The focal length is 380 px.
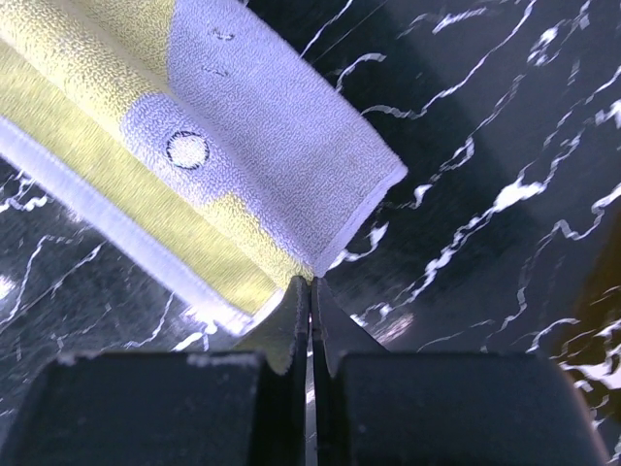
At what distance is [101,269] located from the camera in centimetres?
22.3

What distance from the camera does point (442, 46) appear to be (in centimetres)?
20.1

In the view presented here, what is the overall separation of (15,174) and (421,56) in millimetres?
237

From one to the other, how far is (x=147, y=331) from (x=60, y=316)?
0.178 feet

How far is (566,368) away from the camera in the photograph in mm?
228

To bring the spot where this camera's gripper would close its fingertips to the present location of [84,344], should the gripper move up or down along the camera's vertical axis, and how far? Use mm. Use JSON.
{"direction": "down", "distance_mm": 46}

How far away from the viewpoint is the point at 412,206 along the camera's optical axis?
215 millimetres

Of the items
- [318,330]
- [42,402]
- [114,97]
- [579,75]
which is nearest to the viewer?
[42,402]

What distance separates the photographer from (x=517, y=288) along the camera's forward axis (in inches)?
8.71

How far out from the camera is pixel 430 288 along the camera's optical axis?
0.728 ft

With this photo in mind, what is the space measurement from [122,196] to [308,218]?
8.3cm

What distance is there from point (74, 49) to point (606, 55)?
0.256 meters

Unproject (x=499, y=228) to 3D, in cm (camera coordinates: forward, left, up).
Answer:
(21.6, -10.6, 0.5)

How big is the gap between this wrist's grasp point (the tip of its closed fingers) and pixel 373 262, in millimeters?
80

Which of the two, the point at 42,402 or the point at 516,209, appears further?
the point at 516,209

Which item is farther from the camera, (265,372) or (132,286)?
(132,286)

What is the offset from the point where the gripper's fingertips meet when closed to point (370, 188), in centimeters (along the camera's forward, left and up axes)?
(2.6, -2.7, 4.2)

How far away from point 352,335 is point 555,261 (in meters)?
0.184

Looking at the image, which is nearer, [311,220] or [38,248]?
[311,220]

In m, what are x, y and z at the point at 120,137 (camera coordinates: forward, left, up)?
(0.145, 0.075, 0.038)

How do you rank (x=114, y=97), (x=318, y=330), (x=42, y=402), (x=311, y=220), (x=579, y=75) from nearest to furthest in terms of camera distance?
1. (x=42, y=402)
2. (x=318, y=330)
3. (x=114, y=97)
4. (x=311, y=220)
5. (x=579, y=75)

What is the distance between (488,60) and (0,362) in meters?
0.338

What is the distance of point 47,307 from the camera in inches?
8.96

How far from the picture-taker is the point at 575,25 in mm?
199

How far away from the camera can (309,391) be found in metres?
0.087

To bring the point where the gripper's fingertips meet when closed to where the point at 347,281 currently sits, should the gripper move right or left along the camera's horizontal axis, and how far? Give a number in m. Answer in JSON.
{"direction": "right", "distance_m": 0.021}

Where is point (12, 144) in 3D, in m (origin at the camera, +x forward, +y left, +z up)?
(0.184, 0.148, 0.045)
